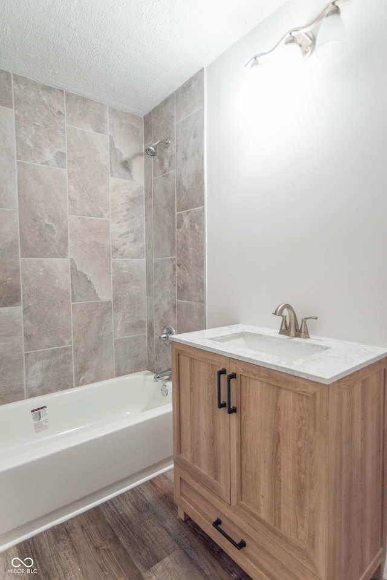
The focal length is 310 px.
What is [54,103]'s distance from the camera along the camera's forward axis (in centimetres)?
210

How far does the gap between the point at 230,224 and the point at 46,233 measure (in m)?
1.25

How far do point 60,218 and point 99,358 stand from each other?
1.07 meters

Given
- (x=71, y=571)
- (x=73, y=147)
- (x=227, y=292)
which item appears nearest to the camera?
(x=71, y=571)

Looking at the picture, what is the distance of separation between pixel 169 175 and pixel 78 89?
0.82 meters

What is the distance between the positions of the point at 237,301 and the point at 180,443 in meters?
0.80

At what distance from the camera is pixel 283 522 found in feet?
3.36

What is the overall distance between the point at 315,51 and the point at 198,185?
92cm

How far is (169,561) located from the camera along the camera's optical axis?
129 centimetres

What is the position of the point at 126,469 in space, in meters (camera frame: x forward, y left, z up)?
(1.73, 0.37, -1.00)

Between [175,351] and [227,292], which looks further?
[227,292]

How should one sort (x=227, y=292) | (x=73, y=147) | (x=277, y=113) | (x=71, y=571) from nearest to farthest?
(x=71, y=571), (x=277, y=113), (x=227, y=292), (x=73, y=147)

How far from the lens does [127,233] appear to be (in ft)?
8.20

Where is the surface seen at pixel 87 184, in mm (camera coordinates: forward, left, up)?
(2275, 770, 772)

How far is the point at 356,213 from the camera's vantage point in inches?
49.4

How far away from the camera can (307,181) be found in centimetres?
142

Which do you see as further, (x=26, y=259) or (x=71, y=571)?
(x=26, y=259)

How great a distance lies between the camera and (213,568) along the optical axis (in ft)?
4.12

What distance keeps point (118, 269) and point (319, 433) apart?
1.92 meters

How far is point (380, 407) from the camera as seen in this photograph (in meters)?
1.14

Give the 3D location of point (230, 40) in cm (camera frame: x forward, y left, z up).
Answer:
(171, -20, 136)

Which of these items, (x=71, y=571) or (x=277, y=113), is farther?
(x=277, y=113)

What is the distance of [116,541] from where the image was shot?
1.39 metres
